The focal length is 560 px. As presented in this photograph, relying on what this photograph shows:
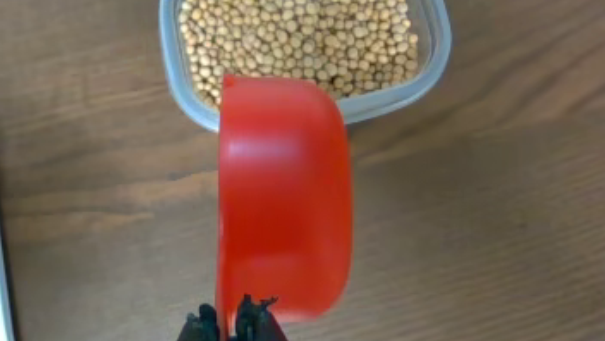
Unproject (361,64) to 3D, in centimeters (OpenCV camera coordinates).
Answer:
(3.4, -6.3, 34.0)

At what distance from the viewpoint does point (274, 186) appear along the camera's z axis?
0.11 metres

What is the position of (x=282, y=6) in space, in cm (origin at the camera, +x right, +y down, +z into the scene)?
(-1.3, -9.9, 33.7)

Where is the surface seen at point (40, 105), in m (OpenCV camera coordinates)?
(-0.182, -0.045, 0.365)

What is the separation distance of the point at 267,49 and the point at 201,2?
4.9 cm

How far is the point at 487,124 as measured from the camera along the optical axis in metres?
0.40

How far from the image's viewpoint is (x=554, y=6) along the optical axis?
0.42m

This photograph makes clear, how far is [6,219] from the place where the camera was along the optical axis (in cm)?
34.7

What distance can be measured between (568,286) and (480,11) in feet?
0.63

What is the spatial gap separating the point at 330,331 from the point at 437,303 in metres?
0.07

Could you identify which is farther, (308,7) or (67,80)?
(67,80)

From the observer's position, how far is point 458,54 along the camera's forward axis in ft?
1.33

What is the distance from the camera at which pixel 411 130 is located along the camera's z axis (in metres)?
0.39

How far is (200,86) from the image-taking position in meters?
0.32

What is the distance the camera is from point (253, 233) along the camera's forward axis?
11.1 centimetres

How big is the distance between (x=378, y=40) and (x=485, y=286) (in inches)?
6.56

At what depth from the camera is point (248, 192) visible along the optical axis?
0.366 ft

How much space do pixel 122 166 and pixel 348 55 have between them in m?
0.16

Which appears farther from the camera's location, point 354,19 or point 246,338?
point 354,19

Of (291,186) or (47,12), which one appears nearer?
(291,186)

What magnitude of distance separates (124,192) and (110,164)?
2.2cm

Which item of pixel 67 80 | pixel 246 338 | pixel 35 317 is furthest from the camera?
pixel 67 80

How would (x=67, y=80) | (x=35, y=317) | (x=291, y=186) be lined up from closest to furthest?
1. (x=291, y=186)
2. (x=35, y=317)
3. (x=67, y=80)
